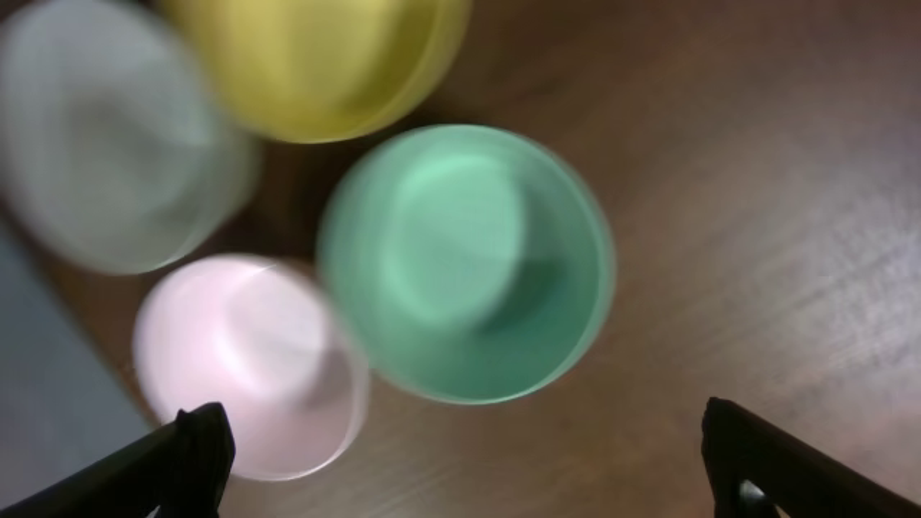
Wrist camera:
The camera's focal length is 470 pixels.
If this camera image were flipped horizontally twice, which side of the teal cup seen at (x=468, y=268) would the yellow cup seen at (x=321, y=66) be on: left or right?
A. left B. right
A. left
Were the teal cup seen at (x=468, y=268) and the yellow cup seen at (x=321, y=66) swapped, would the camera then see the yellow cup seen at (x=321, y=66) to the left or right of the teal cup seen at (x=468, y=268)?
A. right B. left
A. right
